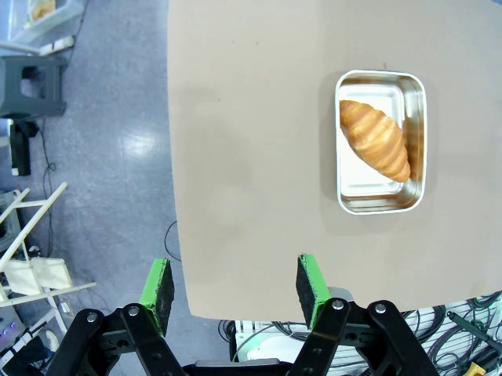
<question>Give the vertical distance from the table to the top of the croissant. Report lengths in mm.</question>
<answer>47 mm</answer>
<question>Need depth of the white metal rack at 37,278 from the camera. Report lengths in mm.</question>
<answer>1364 mm</answer>
